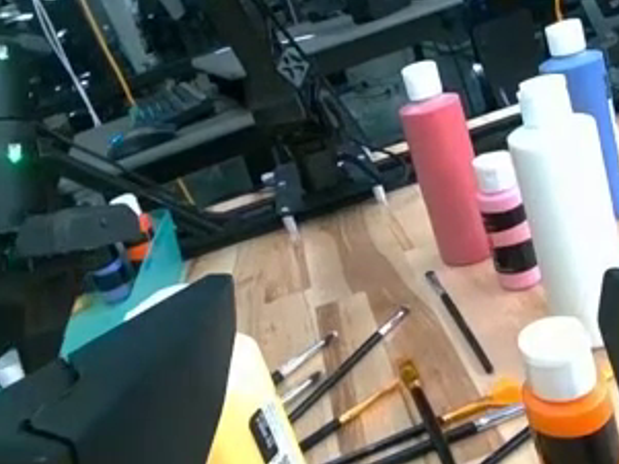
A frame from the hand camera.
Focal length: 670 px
**To drag the pink bottle seen at column 432, row 122 toward the middle of the image, which side of it do you hold, right or left?**
left

**Suppose the pink bottle seen at column 432, row 122 leans over sideways onto the orange-and-black striped bottle seen at column 566, row 389. Which side of the pink bottle seen at column 432, row 122 should be propped, right or left, camera's view?**
right

